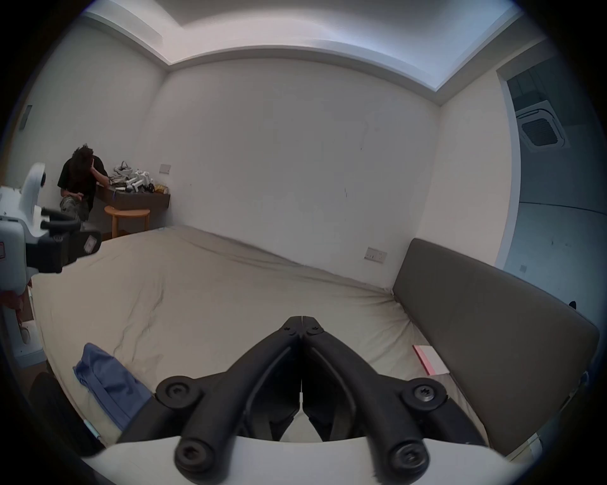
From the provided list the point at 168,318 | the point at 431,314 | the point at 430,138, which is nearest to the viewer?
the point at 168,318

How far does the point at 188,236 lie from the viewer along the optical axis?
1.221 m

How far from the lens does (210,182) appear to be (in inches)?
54.25

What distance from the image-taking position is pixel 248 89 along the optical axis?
1190 millimetres

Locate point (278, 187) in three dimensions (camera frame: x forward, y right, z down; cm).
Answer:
(133.7, -19.0, -42.7)

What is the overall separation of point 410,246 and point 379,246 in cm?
25.8

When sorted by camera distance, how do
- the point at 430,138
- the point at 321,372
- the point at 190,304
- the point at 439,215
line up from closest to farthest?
the point at 321,372
the point at 190,304
the point at 439,215
the point at 430,138

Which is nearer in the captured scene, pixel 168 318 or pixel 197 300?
pixel 168 318

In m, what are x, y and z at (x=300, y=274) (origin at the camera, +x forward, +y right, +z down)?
(1.217, -0.023, 0.215)

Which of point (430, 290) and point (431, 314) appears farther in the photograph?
point (430, 290)

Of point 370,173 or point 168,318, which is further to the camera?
point 370,173

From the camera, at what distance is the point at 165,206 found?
1.425 meters

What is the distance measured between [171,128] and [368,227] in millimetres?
2193

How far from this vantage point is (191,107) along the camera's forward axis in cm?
124.8

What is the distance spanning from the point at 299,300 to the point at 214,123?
1643mm

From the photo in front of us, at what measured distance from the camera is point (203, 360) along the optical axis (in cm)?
38.4

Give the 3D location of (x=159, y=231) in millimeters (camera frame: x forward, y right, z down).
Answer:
(1098, -1119, -88)

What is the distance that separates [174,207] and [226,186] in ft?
2.101

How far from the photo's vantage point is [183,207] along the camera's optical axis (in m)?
1.445

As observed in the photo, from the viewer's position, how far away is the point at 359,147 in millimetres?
1222

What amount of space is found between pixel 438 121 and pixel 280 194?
1606 mm

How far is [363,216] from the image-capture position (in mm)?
1318

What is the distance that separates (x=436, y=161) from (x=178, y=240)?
2.125 meters
